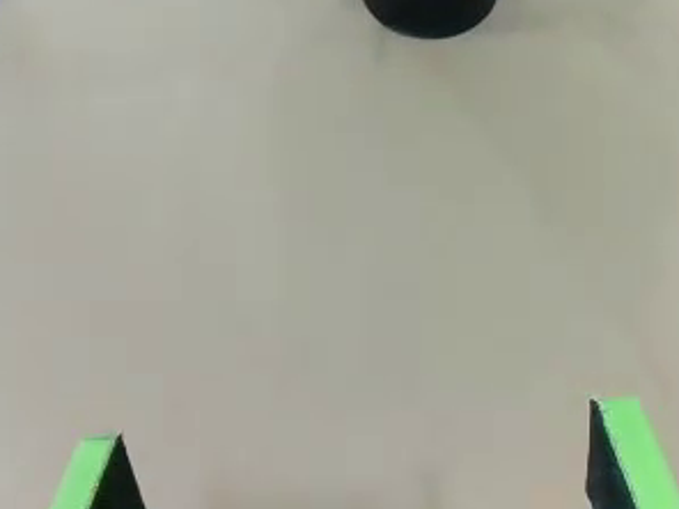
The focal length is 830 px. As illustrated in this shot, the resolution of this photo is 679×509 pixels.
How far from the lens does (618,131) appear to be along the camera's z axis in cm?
43.2

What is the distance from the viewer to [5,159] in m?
0.45

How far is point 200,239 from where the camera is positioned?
0.43m

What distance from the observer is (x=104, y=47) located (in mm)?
471

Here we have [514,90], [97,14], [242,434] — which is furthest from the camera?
[97,14]

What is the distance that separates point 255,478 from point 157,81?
0.23m

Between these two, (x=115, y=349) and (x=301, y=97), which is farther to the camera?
(x=301, y=97)

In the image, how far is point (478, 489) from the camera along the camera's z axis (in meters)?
0.38

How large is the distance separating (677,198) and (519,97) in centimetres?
10.2

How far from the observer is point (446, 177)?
431 mm

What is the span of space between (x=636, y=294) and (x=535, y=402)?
76 mm

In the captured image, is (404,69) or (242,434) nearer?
(242,434)

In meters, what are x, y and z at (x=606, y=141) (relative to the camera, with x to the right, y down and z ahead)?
(0.144, -0.060, 0.431)

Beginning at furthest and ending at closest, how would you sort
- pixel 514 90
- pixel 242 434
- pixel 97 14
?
pixel 97 14 → pixel 514 90 → pixel 242 434

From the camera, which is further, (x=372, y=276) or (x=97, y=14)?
(x=97, y=14)

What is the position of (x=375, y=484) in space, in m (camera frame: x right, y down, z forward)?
(0.017, 0.110, 0.386)

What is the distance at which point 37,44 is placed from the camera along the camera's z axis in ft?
1.56

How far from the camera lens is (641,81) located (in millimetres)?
440

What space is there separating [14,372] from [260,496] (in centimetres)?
14.6

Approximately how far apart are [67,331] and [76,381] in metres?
0.03

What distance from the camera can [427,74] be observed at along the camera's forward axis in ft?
1.48

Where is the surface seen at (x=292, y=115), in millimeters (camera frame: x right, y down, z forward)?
(-26, -75, 448)

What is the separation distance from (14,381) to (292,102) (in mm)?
213
